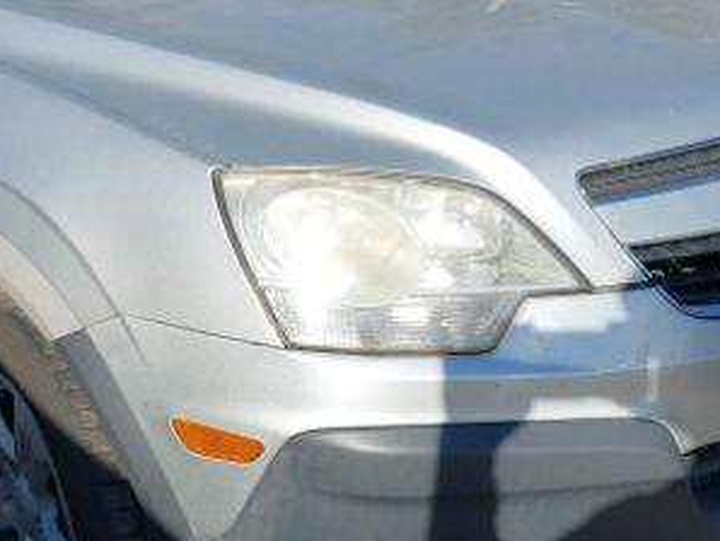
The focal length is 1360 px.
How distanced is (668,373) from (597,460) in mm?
161

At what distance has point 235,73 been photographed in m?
2.13

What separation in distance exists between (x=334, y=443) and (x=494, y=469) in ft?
0.71

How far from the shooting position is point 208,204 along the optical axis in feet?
6.32

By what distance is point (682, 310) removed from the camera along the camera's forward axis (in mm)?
1962

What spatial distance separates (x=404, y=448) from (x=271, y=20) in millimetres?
883

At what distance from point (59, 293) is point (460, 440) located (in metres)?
0.66

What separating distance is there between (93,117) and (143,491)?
591mm

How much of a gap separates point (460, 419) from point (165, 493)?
1.50 feet

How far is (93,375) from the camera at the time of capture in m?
2.03

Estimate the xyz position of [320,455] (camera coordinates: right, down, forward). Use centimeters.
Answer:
(-5, 25, 185)

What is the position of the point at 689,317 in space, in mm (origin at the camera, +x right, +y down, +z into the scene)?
(463, 64, 1959)

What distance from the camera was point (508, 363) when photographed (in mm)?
1883

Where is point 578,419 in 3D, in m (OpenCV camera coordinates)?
(0.29, 0.20, 1.88)

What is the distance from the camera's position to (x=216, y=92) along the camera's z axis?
6.91ft

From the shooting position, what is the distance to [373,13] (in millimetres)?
2415

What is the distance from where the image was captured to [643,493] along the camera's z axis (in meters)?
1.92

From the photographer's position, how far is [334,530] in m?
1.88
